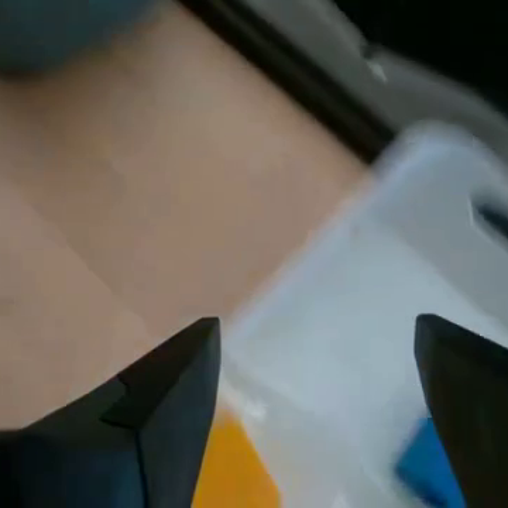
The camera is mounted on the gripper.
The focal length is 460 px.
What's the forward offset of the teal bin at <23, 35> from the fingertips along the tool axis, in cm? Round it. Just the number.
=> 15
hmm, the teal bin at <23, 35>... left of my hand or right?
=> left
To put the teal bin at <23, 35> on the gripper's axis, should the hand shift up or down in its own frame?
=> up
